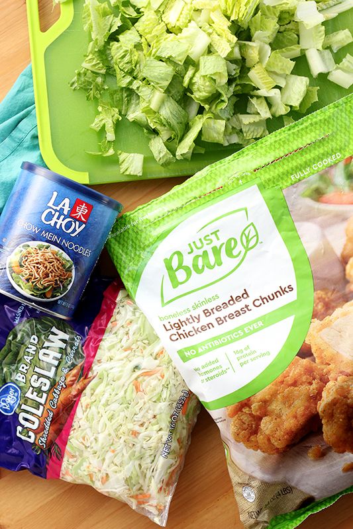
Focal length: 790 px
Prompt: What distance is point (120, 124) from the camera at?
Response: approximately 82.9 centimetres

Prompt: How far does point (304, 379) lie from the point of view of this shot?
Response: approximately 72.9 centimetres

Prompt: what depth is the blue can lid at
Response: approximately 73.1 centimetres

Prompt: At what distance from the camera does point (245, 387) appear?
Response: approximately 74.5 centimetres

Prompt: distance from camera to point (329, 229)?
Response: approximately 73.8 centimetres

